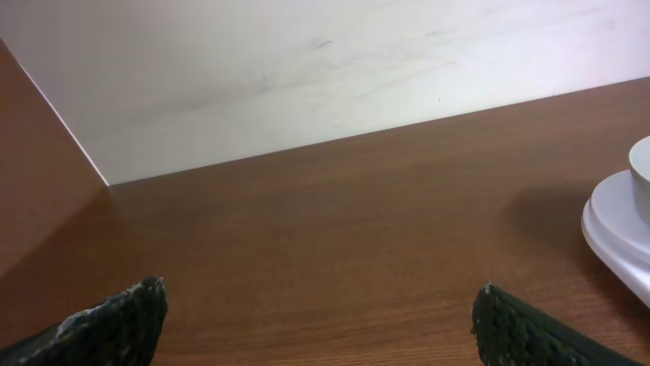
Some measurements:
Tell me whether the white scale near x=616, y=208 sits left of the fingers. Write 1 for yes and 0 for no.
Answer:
0
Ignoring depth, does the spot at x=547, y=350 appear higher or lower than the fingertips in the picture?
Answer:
lower
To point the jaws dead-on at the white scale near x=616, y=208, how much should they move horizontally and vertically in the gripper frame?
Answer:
0.236 metres right, then 0.062 metres down
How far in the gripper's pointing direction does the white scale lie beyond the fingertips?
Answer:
0.157 metres
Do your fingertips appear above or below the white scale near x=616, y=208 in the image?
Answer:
below
